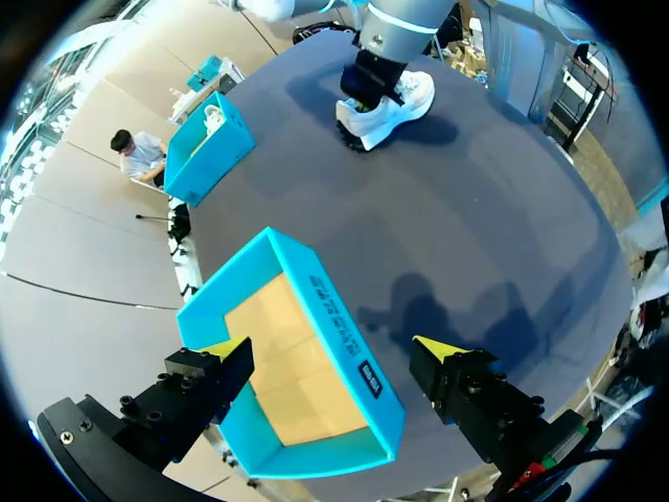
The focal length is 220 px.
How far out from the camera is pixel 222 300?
0.418 m

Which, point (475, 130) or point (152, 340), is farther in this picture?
point (152, 340)

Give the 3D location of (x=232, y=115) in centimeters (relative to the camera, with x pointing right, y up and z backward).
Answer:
(-33.1, 46.6, -57.0)

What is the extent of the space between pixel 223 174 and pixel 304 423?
2.365ft

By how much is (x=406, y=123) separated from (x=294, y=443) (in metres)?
0.769

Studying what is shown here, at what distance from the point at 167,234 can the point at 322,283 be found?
2.300m

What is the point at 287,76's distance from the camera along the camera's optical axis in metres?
0.658

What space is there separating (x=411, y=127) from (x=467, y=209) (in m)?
0.232

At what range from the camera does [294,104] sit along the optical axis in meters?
0.584

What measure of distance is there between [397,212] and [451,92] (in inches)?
15.57

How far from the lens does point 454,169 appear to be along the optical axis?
0.367 meters

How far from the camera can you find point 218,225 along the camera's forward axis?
0.572 m

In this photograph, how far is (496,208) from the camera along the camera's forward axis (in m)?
0.323

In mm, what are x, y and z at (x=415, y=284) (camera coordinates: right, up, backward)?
(141, -49, -356)

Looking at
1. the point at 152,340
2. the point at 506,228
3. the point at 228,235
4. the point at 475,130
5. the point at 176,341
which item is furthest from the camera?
the point at 176,341

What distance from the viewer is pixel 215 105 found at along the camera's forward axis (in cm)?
63.8

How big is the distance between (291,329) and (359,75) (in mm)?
483

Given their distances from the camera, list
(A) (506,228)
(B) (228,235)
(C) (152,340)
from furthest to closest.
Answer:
(C) (152,340)
(B) (228,235)
(A) (506,228)

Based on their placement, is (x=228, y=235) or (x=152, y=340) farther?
(x=152, y=340)

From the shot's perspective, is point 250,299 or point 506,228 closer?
point 506,228

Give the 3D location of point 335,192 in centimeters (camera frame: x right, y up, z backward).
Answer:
(0.5, 13.2, -45.1)

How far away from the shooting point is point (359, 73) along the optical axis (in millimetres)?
275

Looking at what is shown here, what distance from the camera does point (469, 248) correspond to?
1.089ft
